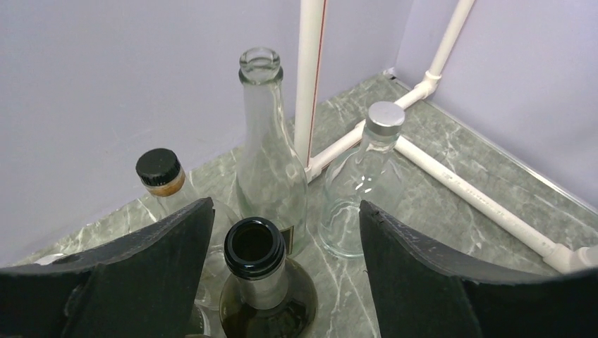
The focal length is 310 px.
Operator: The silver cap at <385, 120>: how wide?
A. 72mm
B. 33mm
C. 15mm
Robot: B
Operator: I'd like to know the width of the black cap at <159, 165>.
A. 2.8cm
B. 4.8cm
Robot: A
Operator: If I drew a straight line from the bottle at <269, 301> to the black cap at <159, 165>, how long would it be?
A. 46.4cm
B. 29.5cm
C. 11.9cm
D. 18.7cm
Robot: C
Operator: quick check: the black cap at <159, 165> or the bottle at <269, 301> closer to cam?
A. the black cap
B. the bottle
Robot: B
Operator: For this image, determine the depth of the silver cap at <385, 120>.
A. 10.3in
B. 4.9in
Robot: A
